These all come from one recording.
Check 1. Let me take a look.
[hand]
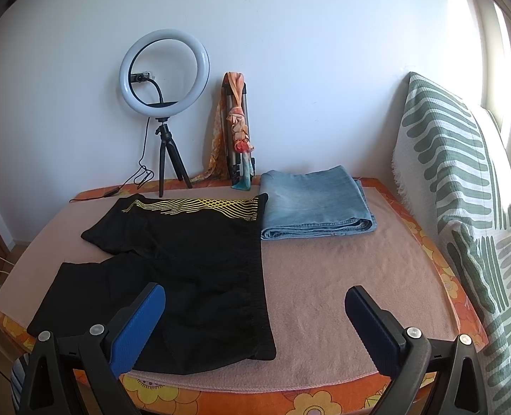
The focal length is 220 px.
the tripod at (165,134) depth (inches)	21.6
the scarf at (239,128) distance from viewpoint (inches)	20.7
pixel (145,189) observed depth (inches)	25.8
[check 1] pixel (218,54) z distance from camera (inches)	19.8
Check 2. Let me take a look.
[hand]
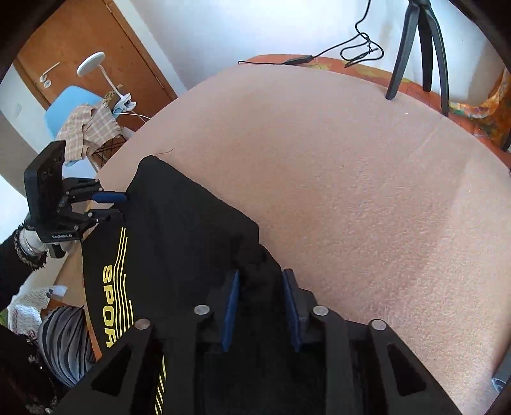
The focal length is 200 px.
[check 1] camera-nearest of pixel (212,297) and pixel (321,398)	pixel (321,398)
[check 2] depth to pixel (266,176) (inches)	7.1
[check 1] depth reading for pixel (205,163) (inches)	27.2
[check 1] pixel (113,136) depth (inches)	24.2
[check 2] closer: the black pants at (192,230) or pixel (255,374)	pixel (255,374)
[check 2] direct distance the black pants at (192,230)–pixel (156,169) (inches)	5.0
